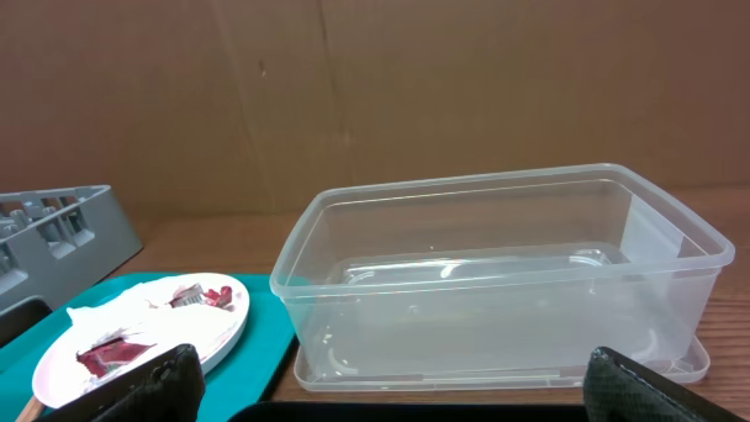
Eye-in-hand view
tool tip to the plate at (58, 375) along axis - 189 mm
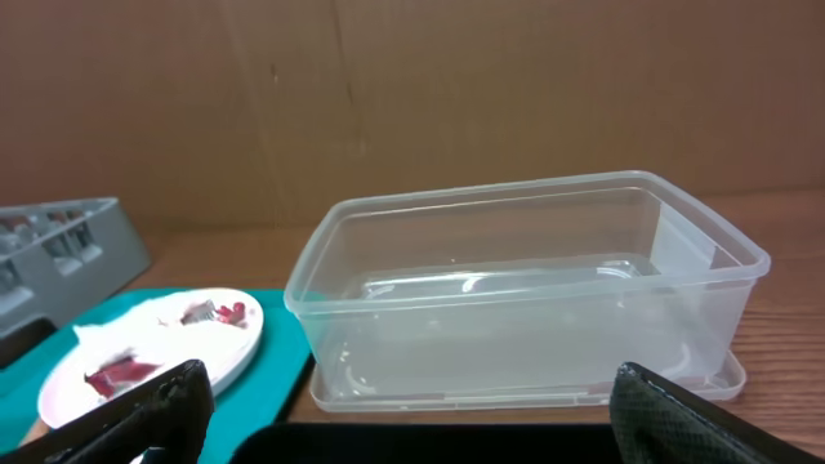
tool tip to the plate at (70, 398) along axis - 190 mm
